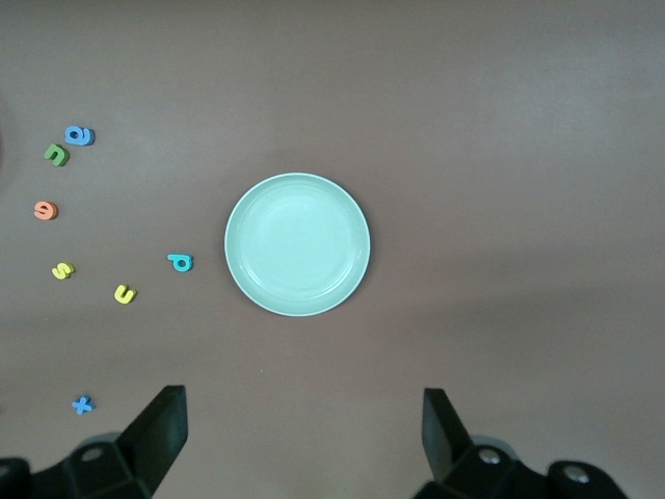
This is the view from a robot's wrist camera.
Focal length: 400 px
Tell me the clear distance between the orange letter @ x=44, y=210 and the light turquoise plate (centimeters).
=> 24.3 cm.
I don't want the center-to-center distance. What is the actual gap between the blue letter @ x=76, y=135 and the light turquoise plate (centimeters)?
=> 21.2 cm.
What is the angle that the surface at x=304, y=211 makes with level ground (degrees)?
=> 1 degree.
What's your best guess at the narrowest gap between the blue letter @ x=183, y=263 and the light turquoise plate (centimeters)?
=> 5.6 cm.
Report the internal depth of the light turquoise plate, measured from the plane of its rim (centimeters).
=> 1.9 cm.
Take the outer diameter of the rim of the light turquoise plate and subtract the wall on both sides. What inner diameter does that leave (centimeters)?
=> 18.9 cm.
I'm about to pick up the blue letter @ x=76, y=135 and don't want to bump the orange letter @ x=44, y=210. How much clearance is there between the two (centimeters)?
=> 8.8 cm.
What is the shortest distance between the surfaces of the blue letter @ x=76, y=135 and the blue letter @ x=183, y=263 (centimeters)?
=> 18.2 cm.
